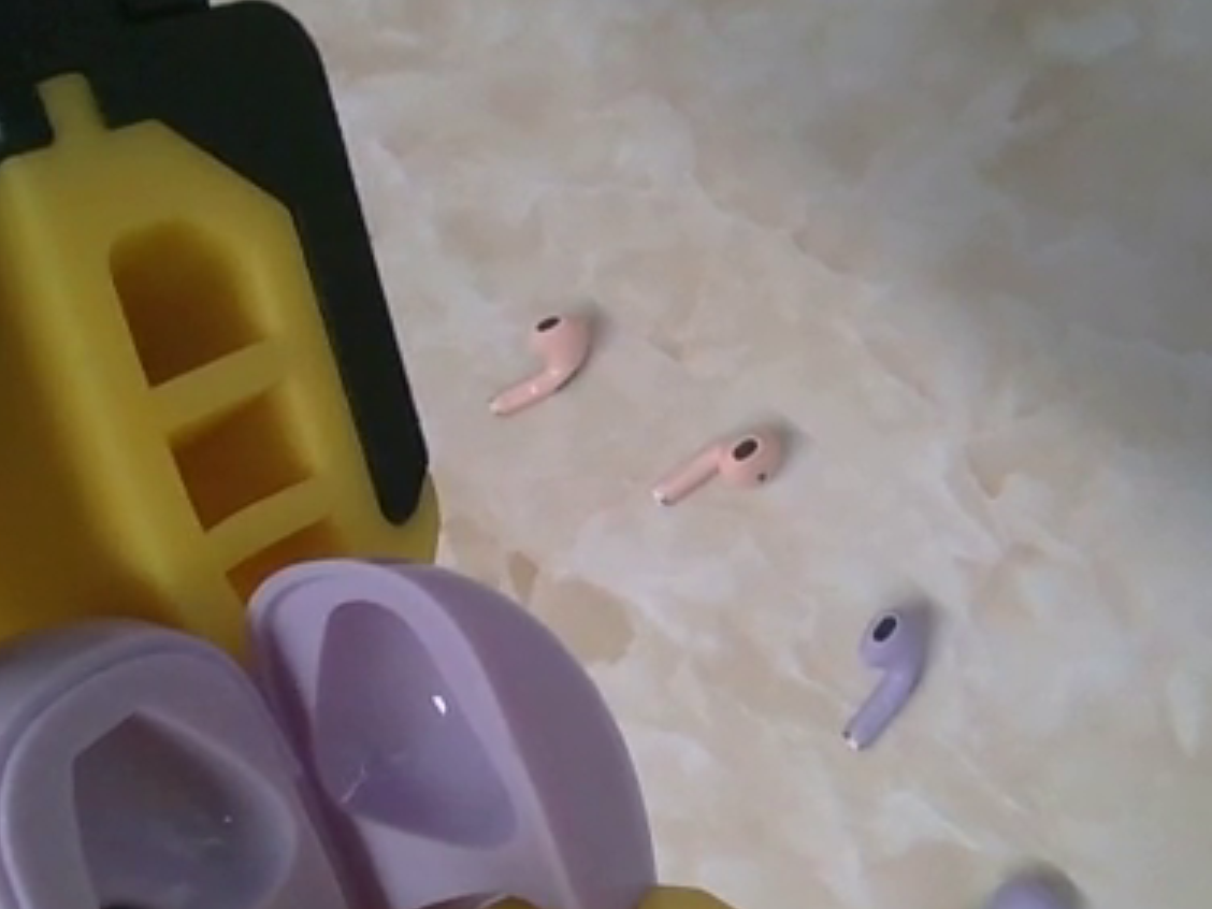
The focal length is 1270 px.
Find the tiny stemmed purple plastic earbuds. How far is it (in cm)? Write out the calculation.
Pixel: (884, 659)
Edges: (880, 734), (904, 604)
Apparent size = sqrt((904 - 880)**2 + (734 - 604)**2) = 132 px
Real size ~ 3.0 cm
Depth = focal length * real size / apparent size = 1270 * 3.0 / 132 = 28.9 cm
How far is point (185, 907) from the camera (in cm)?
8.3
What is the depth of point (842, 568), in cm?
30.3
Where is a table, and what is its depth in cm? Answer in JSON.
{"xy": [1120, 185], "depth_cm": 31.5}
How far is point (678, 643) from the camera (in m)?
0.307
